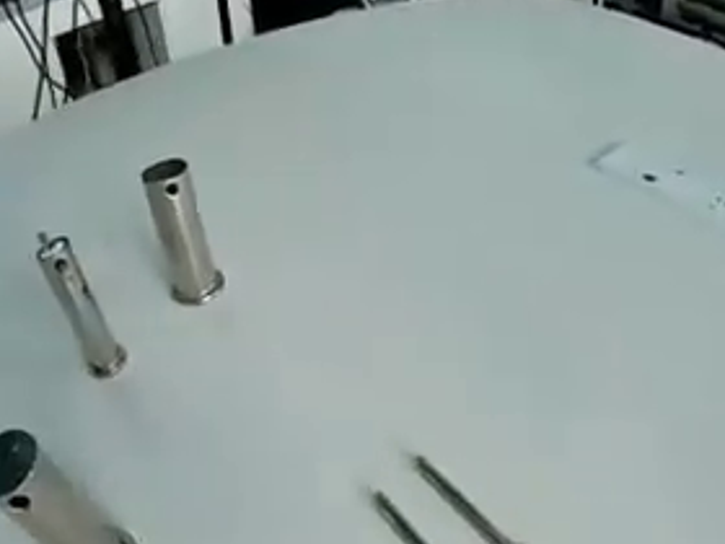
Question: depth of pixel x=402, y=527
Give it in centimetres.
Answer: 15.7 cm

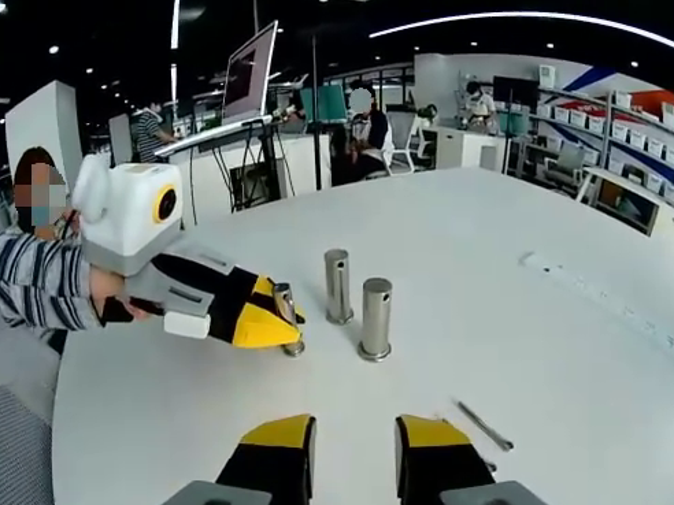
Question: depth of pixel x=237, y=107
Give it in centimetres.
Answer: 67.4 cm

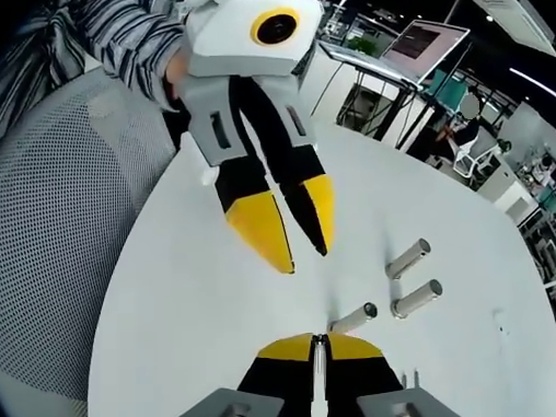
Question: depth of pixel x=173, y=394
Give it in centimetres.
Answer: 12.5 cm

